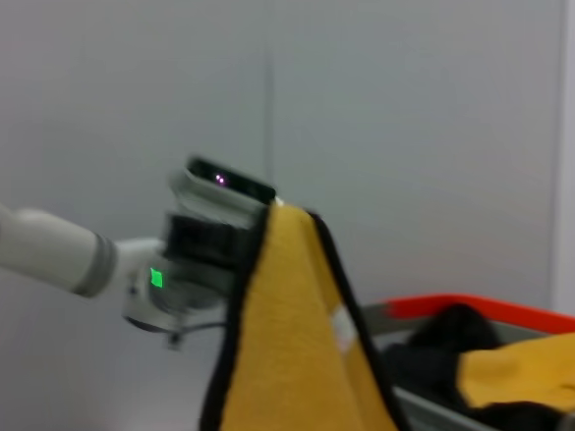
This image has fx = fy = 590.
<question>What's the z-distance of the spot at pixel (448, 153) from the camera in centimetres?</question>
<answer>76.6</answer>
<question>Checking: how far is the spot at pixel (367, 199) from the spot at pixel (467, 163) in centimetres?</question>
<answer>14.7</answer>
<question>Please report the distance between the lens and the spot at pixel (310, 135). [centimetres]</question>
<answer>71.4</answer>
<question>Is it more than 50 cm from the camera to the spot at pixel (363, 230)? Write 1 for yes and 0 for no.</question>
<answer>1</answer>
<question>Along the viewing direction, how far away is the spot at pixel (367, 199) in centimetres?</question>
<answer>74.2</answer>
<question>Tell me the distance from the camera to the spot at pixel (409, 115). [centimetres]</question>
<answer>74.6</answer>
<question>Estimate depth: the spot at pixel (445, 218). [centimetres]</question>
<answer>77.4</answer>
